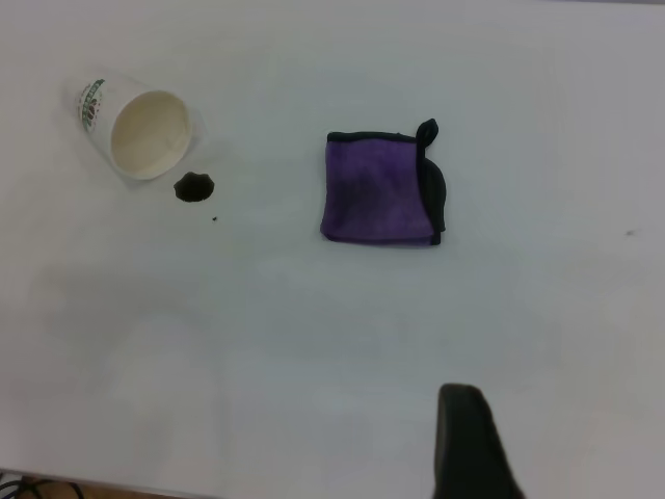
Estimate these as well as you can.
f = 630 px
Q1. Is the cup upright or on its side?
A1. On its side

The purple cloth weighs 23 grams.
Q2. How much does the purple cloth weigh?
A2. The purple cloth weighs 23 grams.

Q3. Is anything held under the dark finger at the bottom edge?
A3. No, nothing visible

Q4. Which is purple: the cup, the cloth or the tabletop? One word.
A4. Cloth

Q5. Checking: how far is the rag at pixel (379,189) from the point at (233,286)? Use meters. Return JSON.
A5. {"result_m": 0.161}

